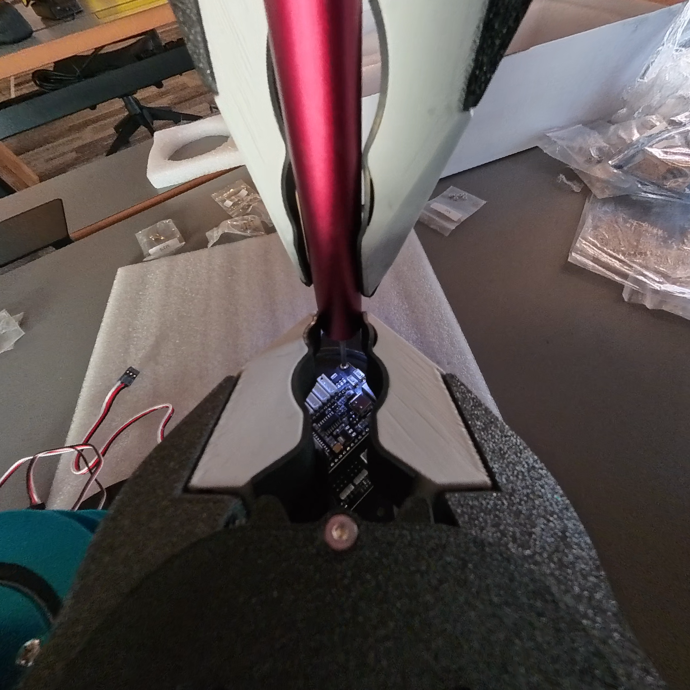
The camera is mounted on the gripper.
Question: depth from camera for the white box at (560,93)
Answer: The camera is separated from the white box at (560,93) by 26.5 cm.

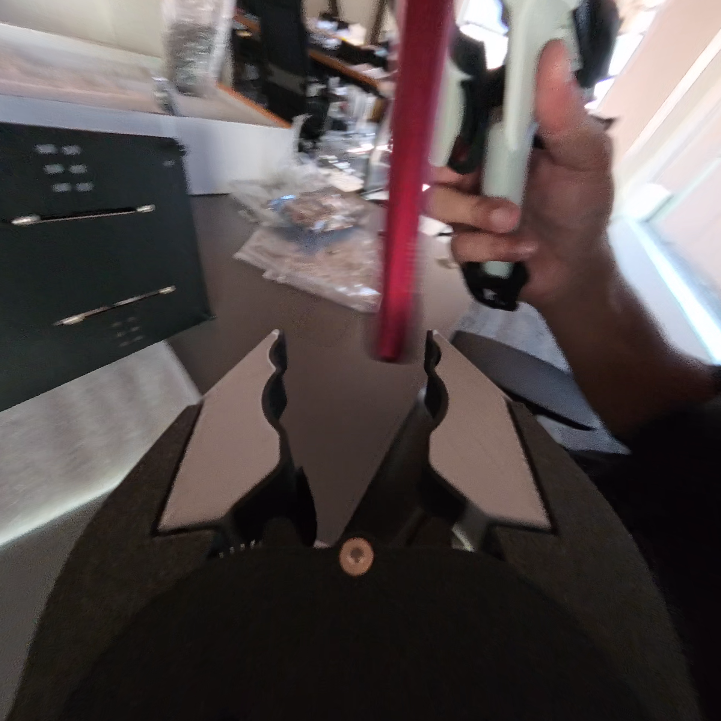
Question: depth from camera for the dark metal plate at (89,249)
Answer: The camera is separated from the dark metal plate at (89,249) by 17.2 cm.

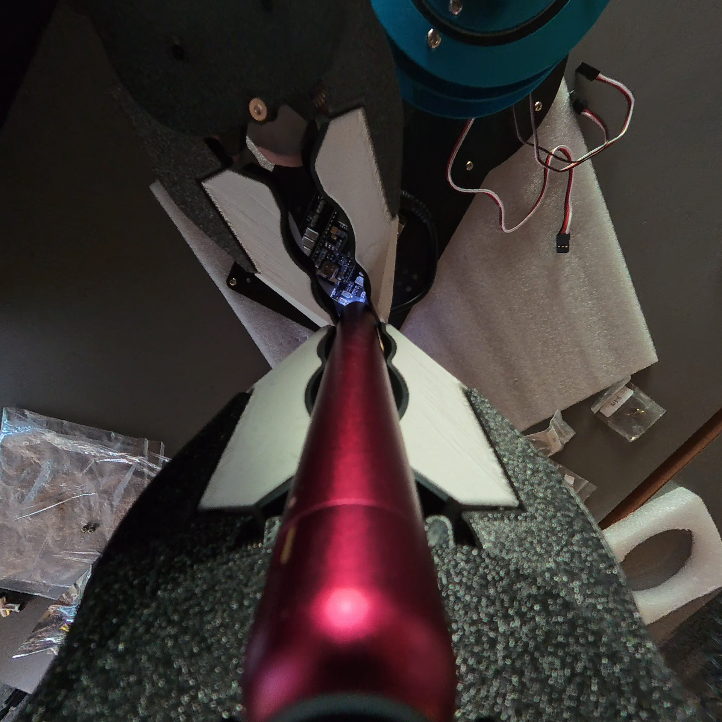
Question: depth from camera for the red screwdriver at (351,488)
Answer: The camera is separated from the red screwdriver at (351,488) by 4.6 cm.

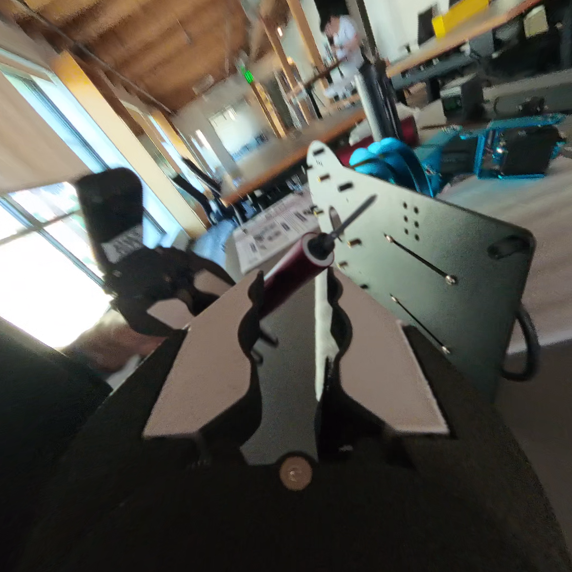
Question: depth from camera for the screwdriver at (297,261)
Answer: The camera is separated from the screwdriver at (297,261) by 13.4 cm.

